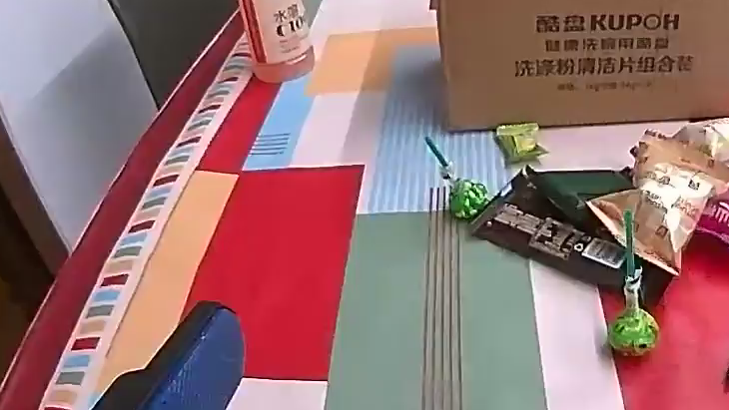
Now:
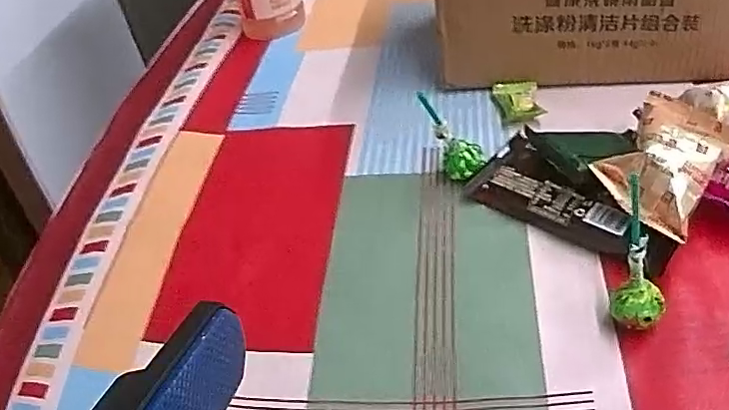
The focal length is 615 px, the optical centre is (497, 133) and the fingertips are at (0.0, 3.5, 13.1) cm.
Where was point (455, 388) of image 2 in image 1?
out of view
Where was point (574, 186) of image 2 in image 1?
[574, 222]
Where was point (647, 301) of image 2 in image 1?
[642, 329]
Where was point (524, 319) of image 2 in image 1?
[527, 348]
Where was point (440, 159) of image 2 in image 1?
[446, 198]
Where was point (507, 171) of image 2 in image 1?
[510, 208]
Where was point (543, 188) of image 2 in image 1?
[544, 224]
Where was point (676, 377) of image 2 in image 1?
[671, 401]
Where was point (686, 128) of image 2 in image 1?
[680, 165]
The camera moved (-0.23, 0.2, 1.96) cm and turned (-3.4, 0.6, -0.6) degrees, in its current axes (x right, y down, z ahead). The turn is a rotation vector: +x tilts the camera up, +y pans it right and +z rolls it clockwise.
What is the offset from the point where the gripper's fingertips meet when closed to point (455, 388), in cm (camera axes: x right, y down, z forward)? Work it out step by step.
Match in image 1: out of view, so can't triangulate
Depth by eye: about 26.4 cm
Right of the camera: about -1.9 cm
Down from the camera: about 11.7 cm
From the fingertips = (right, down, depth) - fingertips = (-1.9, 11.7, 26.4) - (0.0, 3.5, 13.1) = (-1.9, 8.2, 13.3) cm
Between the fingers? no
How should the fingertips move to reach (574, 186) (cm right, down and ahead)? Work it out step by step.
Match in image 1: (574, 222)
Lens distortion: small
Corrected for the turn = (574, 222) rotated by (3.4, -0.6, 0.6) degrees = (566, 186)
Shift in x = 566 - 574 = -8 px, too small to triangulate
Depth by eye: about 34.6 cm
Right of the camera = (x - centre x) * depth / focal length = (574 - 497) * 34.6 / 615 = 4.3 cm
Down from the camera = (y - centre y) * depth / focal length = (186 - 133) * 34.6 / 615 = 3.0 cm
From the fingertips = (right, down, depth) - fingertips = (4.3, 3.0, 34.6) - (0.0, 3.5, 13.1) = (4.3, -0.5, 21.5) cm
Between the fingers? no
